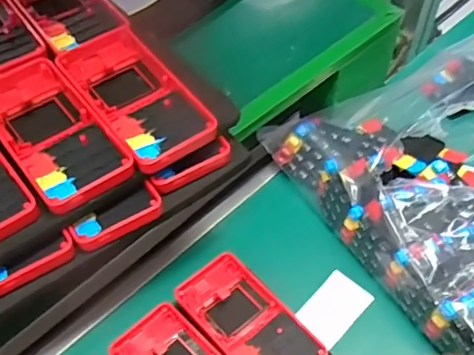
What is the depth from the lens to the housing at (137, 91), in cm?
37.4
